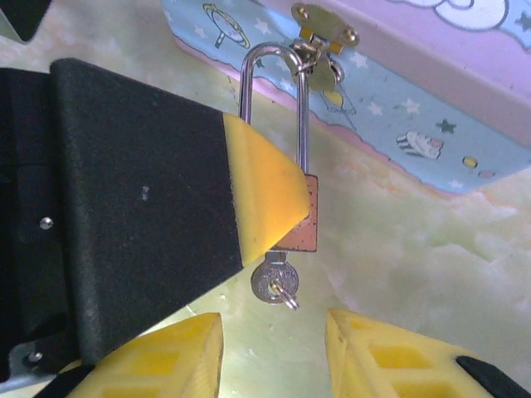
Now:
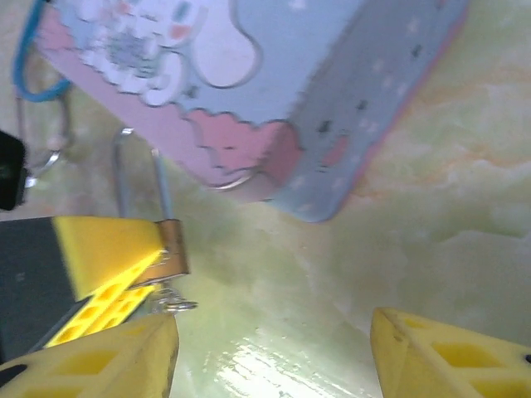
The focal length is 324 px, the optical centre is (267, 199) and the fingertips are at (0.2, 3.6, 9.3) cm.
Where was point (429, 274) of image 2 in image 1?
[418, 270]
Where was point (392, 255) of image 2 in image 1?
[392, 246]
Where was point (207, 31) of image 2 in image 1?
out of view
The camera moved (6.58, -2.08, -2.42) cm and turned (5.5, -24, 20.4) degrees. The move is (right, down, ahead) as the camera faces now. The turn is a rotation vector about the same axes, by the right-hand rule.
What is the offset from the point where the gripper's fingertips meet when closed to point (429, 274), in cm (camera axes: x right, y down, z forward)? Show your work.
Same point in image 1: (418, 270)
Lens distortion: small
With the camera's turn undone = (418, 270) rotated by (-5.5, 24, -20.4) degrees = (677, 225)
Disparity in x = 677 - 429 = 248 px
Pixels from centre = 677 - 267 = 410 px
Depth = (focal length * move right - pixels from centre * move ahead) / disparity = (324 * 6.58 - 410 * (-2.42)) / 248 = (2131.92 - (-992.2)) / 248 = 3124.12 / 248 = 12.6 cm
Right of the camera = (x - centre x) * depth / focal length = (429 - 267) * 12.6 / 324 = 6.3 cm
Down from the camera = (y - centre y) * depth / focal length = (274 - 199) * 12.6 / 324 = 2.9 cm
From the fingertips = (right, down, depth) - fingertips = (6.3, 2.9, 12.6) - (0.2, 3.6, 9.3) = (6.1, -0.7, 3.3) cm
Between the fingers? no
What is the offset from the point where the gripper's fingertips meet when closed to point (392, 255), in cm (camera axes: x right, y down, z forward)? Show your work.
Same point in image 1: (392, 246)
Lens distortion: small
With the camera's turn undone = (392, 246) rotated by (-5.5, 24, -20.4) degrees = (613, 206)
Disparity in x = 613 - 392 = 221 px
Pixels from centre = 613 - 267 = 346 px
Depth = (focal length * move right - pixels from centre * move ahead) / disparity = (324 * 6.58 - 346 * (-2.42)) / 221 = (2131.92 - (-837.32)) / 221 = 2969.24 / 221 = 13.4 cm
Right of the camera = (x - centre x) * depth / focal length = (392 - 267) * 13.4 / 324 = 5.2 cm
Down from the camera = (y - centre y) * depth / focal length = (255 - 199) * 13.4 / 324 = 2.3 cm
From the fingertips = (right, down, depth) - fingertips = (5.2, 2.3, 13.4) - (0.2, 3.6, 9.3) = (5.0, -1.3, 4.1) cm
Between the fingers? no
